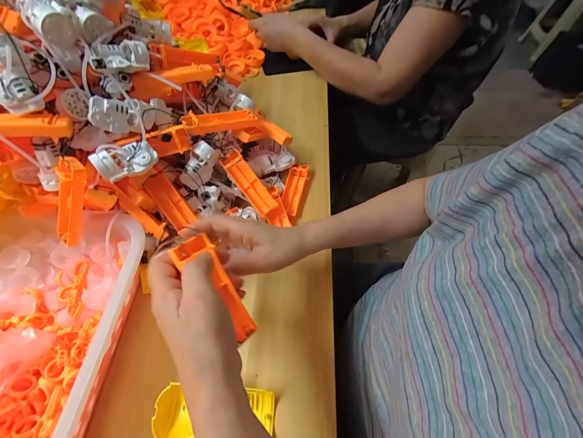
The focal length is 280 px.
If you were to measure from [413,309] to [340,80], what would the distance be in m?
0.540

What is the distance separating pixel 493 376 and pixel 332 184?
39.74 inches

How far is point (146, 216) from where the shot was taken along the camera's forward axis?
0.382m

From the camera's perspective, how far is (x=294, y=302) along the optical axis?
40.2 centimetres

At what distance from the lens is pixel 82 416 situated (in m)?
0.300

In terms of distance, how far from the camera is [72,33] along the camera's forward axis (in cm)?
32.0

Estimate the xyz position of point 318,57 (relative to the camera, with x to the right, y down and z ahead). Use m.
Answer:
(0.062, -0.369, 0.635)

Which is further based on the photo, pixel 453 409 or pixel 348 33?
pixel 348 33

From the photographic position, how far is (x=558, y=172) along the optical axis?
211mm

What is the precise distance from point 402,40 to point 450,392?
24.19 inches

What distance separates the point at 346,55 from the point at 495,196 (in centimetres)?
48.8

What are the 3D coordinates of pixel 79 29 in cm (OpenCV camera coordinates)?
(-24.8, -22.2, 32.5)

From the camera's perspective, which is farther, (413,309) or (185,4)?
(185,4)

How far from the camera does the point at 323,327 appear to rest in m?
0.386

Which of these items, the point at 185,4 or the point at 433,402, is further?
the point at 185,4

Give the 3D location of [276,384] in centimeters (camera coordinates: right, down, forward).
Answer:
(-1.8, 20.4, 34.4)

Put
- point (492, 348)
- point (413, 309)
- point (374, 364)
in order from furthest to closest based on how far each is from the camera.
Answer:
point (374, 364) > point (413, 309) > point (492, 348)

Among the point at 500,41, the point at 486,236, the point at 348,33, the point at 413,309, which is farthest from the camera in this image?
the point at 348,33

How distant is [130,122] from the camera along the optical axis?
36.2 cm

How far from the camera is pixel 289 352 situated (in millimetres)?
367

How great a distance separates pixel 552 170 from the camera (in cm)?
21.4

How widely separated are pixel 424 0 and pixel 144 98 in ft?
1.795

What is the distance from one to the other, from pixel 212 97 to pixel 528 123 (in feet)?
6.734
